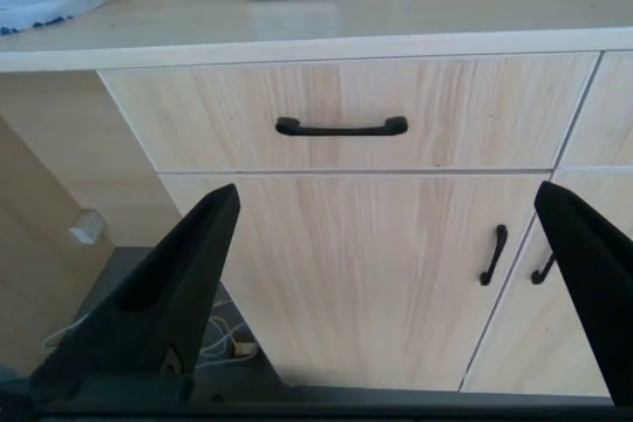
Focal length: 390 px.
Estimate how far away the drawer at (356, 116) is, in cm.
37.8
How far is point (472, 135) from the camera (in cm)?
38.2
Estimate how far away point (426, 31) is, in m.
0.32
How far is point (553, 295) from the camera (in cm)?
60.3
